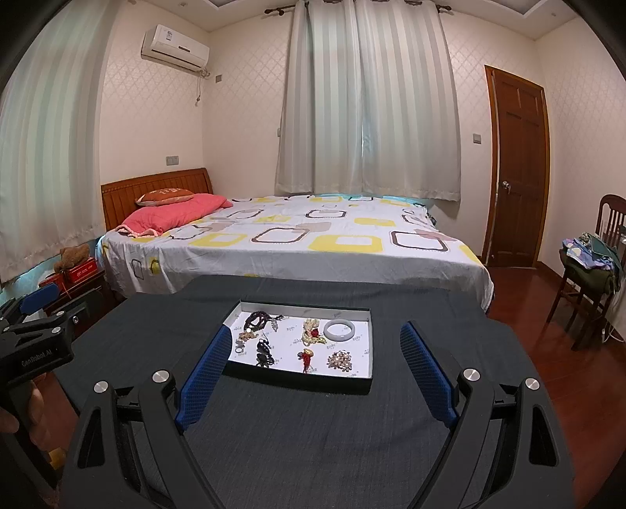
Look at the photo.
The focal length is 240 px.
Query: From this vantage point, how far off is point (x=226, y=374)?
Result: 15 inches.
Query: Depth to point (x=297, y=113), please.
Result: 72 inches or so.
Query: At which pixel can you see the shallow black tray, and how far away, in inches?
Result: (x=297, y=382), 15 inches
